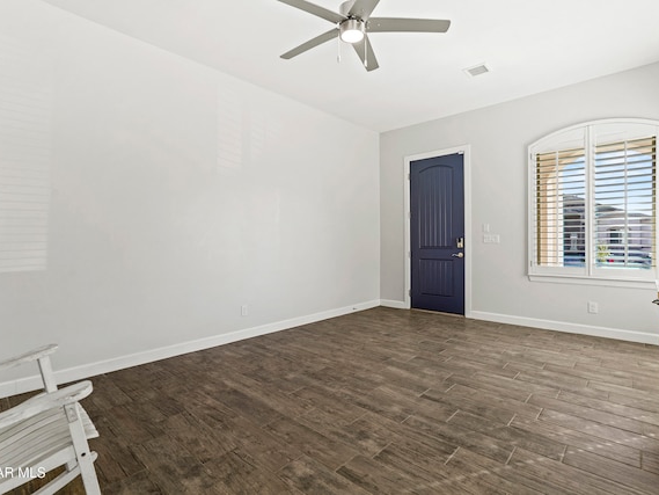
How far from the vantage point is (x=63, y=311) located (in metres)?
2.88

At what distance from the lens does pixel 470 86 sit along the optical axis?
4.18 m

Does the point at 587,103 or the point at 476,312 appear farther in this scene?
the point at 476,312

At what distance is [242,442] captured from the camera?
6.57 ft

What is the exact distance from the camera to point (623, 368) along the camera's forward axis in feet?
9.90

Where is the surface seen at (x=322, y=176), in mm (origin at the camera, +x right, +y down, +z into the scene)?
(-99, -1042, 5073)

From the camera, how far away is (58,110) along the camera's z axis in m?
2.86

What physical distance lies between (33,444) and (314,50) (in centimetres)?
354

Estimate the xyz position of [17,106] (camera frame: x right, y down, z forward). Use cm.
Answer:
(-240, -109, 270)

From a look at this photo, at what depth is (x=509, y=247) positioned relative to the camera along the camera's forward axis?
183 inches

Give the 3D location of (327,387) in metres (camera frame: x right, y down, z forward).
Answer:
(-0.02, 1.11, 2.71)

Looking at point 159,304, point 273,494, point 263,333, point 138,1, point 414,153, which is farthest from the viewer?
point 414,153

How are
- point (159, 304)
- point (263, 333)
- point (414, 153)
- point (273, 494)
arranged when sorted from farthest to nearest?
point (414, 153), point (263, 333), point (159, 304), point (273, 494)

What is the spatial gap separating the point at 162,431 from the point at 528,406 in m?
2.42

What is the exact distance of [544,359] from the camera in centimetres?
325

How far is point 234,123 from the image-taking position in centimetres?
400

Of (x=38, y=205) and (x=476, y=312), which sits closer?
(x=38, y=205)

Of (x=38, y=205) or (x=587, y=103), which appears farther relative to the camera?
(x=587, y=103)

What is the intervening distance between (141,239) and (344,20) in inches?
102

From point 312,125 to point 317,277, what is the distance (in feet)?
7.15

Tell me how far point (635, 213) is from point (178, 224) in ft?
16.1

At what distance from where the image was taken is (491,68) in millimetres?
3765

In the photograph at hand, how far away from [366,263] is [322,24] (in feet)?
11.9
